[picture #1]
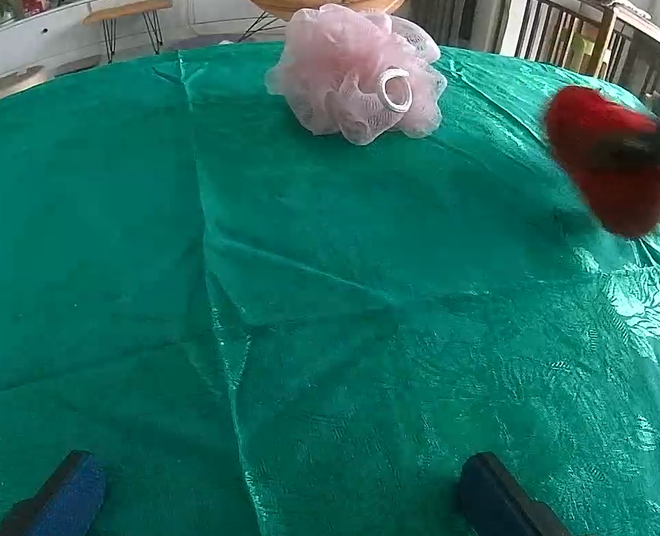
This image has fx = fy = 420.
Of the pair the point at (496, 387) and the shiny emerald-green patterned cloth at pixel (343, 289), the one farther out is the shiny emerald-green patterned cloth at pixel (343, 289).
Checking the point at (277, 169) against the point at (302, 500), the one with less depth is the point at (302, 500).
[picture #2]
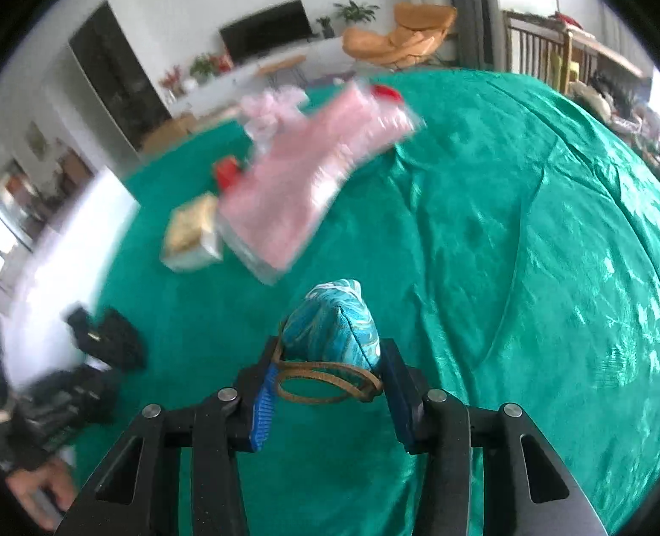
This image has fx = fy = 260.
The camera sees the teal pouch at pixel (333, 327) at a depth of 10.0 cm.
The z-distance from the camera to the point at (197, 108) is 229.5 cm.
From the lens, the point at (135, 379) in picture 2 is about 17.8 cm away.
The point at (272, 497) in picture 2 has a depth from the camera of 10.7 cm.
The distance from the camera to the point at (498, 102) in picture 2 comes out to 28.6 cm.
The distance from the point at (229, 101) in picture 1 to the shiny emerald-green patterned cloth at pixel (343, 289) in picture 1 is 18.0 cm.
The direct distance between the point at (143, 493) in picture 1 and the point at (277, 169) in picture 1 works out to 15.7 cm.
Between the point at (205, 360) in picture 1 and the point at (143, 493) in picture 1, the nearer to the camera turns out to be the point at (143, 493) in picture 1.
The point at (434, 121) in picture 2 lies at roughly 27.5 cm from the camera.
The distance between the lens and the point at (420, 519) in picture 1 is 9.6 cm.
